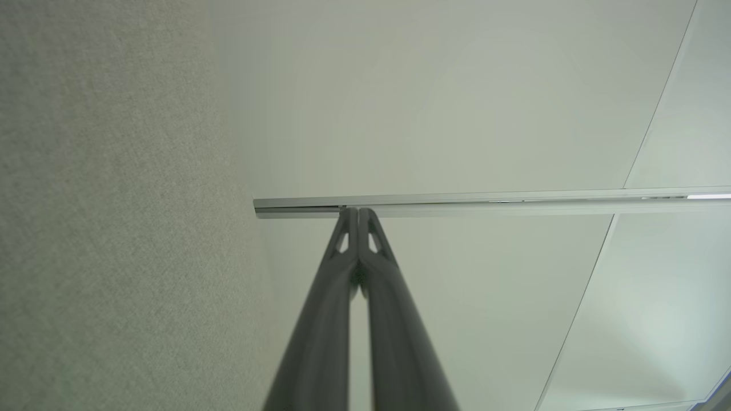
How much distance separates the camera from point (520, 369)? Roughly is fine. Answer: Roughly 99 cm.
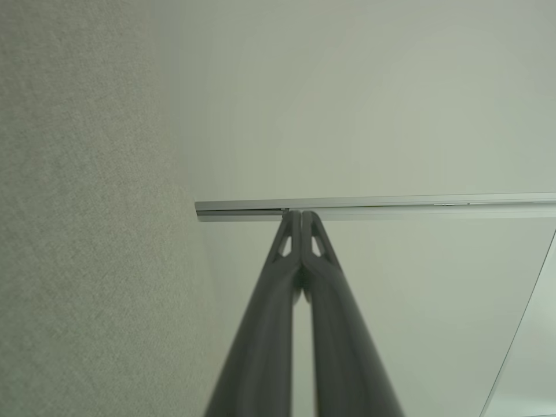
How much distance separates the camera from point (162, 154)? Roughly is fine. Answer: Roughly 34 cm.
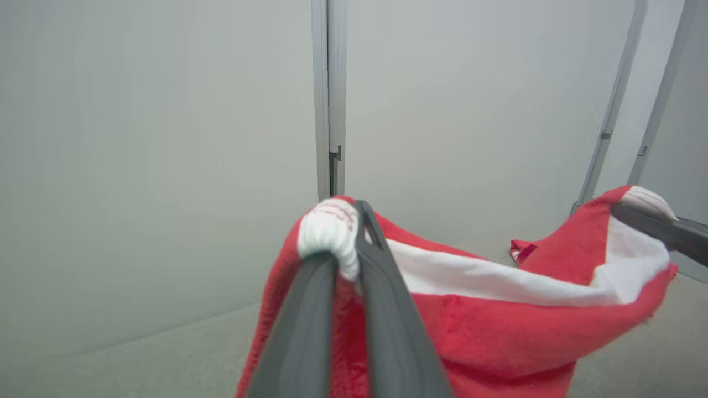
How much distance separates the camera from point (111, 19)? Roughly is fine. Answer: Roughly 39 cm.
